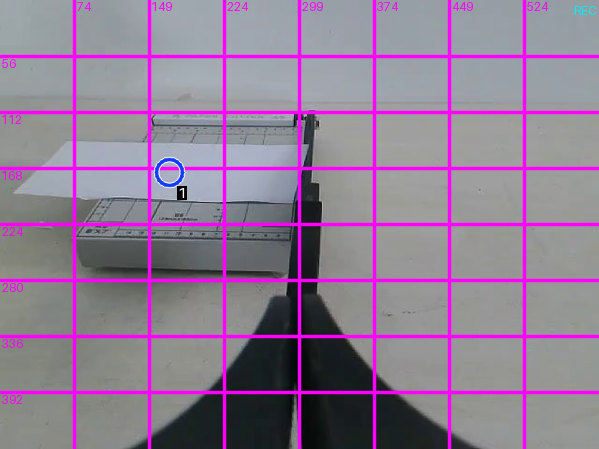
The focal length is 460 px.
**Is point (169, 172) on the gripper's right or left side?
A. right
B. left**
B

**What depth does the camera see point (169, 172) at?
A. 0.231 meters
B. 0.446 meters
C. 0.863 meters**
B

